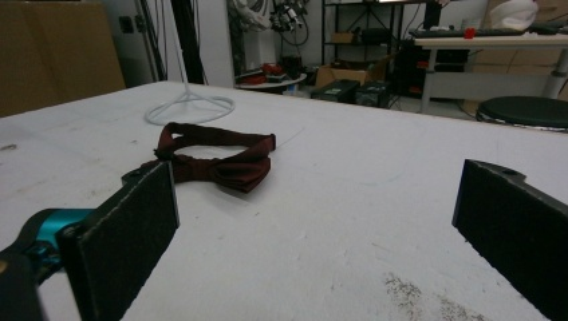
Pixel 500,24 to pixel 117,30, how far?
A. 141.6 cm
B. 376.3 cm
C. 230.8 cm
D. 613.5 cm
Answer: C
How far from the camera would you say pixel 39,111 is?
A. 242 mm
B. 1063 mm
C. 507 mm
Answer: C
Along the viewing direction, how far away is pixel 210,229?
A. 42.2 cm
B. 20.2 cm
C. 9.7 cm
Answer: B
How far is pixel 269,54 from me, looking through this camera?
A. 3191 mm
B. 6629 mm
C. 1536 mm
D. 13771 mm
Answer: A
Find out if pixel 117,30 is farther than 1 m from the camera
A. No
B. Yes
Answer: B
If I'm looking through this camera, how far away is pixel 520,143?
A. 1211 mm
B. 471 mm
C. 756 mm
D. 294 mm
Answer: D
